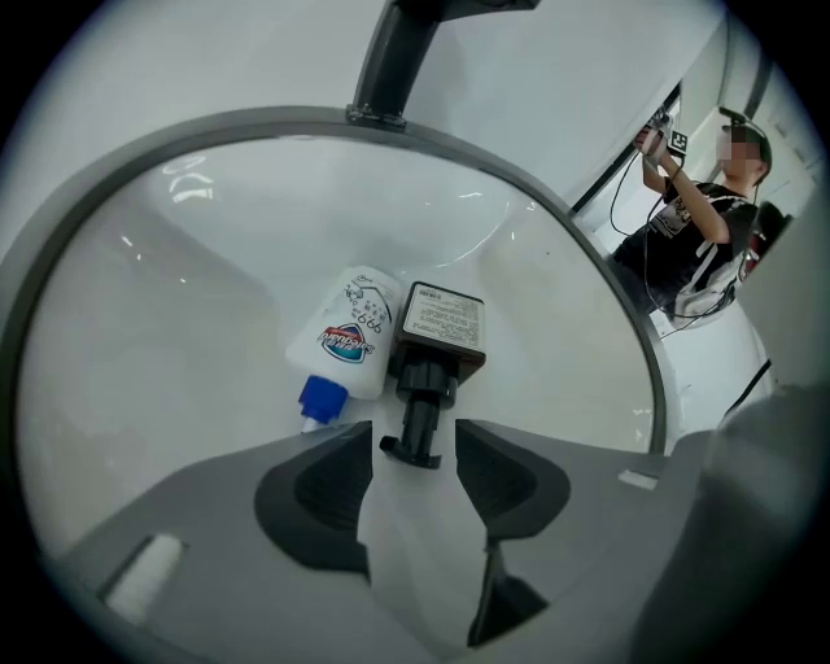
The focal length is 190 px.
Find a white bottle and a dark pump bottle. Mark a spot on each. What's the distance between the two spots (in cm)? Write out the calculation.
White bottle: pixel (349, 339), depth ≈ 13.4 cm
Dark pump bottle: pixel (438, 331), depth ≈ 14.6 cm
Gap in the image plane ≈ 6.4 cm
Depth gap = 14.6 - 13.4 = 1.2 cm
Straight-line distance = √(gap in the image plane² + depth gap²) = √(6.4² + 1.2²) = 6.5 cm
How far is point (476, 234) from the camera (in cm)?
23.4
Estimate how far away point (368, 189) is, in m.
0.145
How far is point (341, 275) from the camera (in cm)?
17.5
